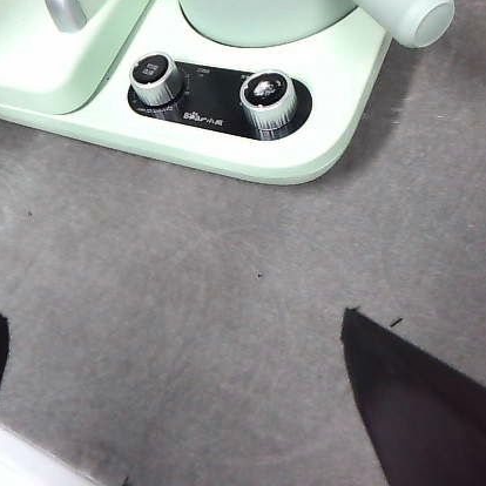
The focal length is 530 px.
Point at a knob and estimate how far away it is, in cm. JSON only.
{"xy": [156, 78], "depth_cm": 36.1}
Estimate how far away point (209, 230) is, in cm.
37.6
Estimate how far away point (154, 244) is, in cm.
38.5
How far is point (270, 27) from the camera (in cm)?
35.0
